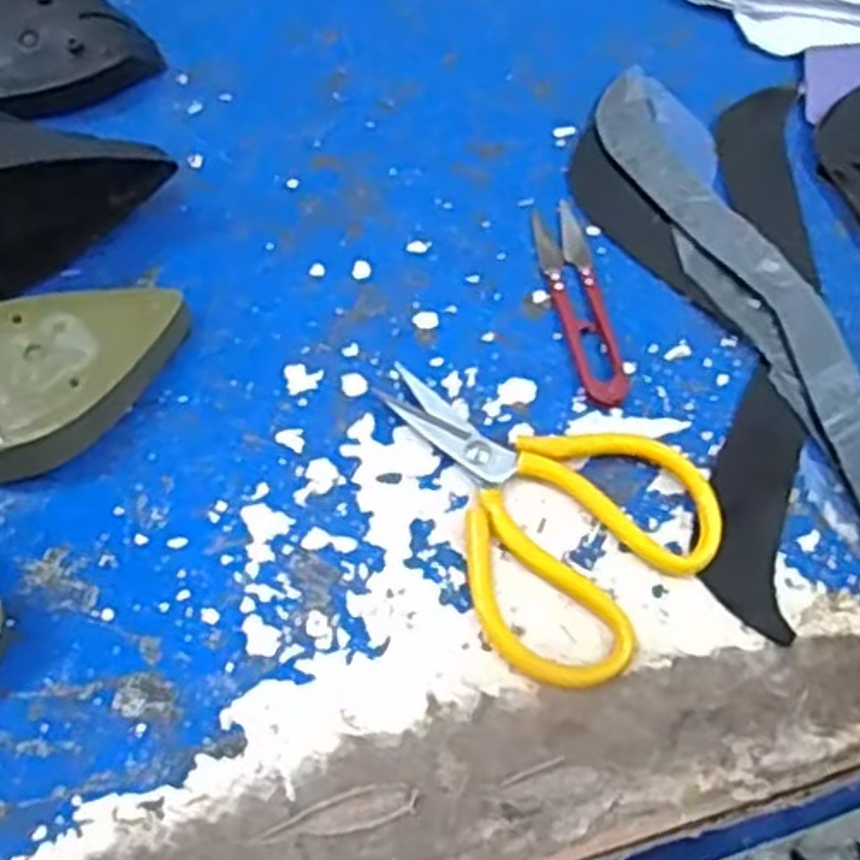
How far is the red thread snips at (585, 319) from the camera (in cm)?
49.8
